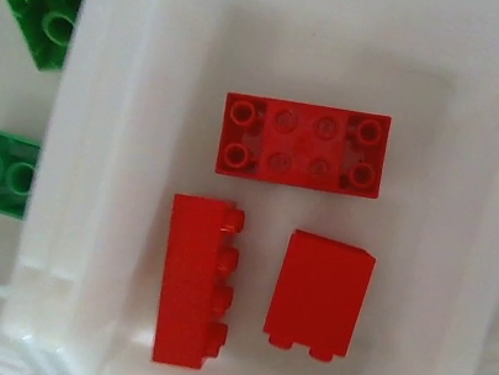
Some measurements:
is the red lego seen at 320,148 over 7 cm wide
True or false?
false
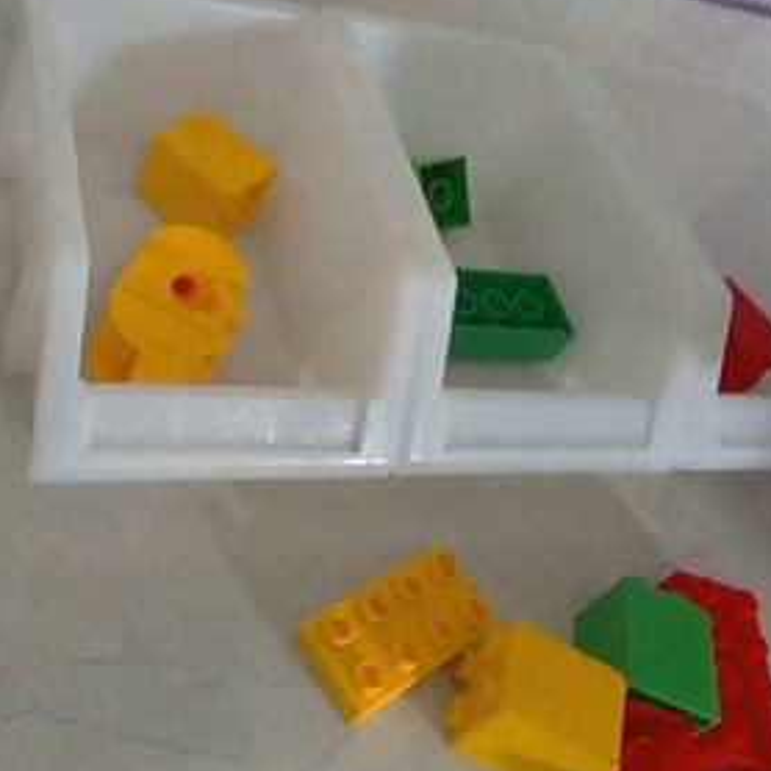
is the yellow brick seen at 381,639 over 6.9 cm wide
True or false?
false
